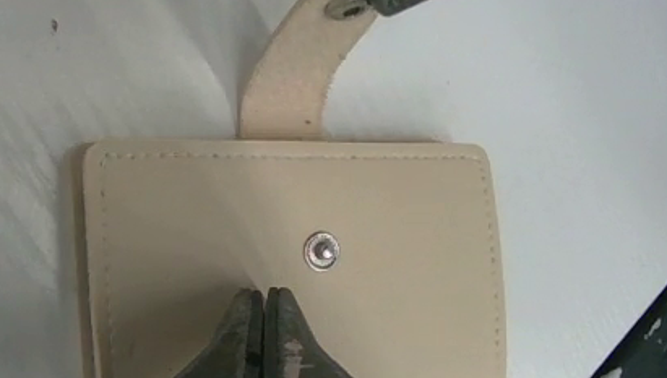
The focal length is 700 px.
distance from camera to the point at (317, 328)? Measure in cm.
Estimated at 15.5 cm.

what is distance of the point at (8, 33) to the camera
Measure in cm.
The depth is 13.8 cm.

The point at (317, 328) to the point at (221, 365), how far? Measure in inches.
My estimate is 2.3 in.

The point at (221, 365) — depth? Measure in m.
0.097 m from the camera.

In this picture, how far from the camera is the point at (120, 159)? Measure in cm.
Roughly 13.7 cm.

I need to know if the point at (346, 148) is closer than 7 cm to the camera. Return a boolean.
false

